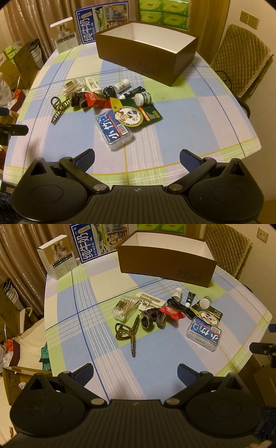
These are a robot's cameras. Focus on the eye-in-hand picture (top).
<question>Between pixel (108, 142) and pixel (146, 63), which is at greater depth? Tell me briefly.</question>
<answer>Between pixel (146, 63) and pixel (108, 142), the one that lies farther from the camera is pixel (146, 63).</answer>
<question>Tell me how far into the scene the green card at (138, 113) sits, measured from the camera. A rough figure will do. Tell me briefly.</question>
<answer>The green card at (138, 113) appears at a camera distance of 308 mm.</answer>
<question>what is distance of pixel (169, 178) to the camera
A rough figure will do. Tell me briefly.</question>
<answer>The distance between the lens and pixel (169, 178) is 232 mm.</answer>
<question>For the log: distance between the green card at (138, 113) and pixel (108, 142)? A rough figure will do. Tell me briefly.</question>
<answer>The actual distance between the green card at (138, 113) and pixel (108, 142) is close to 101 mm.</answer>
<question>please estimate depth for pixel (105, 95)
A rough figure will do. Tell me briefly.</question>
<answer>Pixel (105, 95) appears at a camera distance of 351 mm.</answer>
